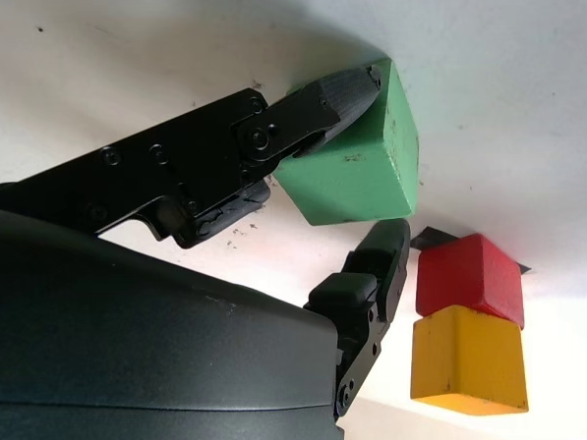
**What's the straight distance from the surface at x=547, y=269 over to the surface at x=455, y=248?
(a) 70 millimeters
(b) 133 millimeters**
a

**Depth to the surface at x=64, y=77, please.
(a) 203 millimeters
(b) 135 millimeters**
a

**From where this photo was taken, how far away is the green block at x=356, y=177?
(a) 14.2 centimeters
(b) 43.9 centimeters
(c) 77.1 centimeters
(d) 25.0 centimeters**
a

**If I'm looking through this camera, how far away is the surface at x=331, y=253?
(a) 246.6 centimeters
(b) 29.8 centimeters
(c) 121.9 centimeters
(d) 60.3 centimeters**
b

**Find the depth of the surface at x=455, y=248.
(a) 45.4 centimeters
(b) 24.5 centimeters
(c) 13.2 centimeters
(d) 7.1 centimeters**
b

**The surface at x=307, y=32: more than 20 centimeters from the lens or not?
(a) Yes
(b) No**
b

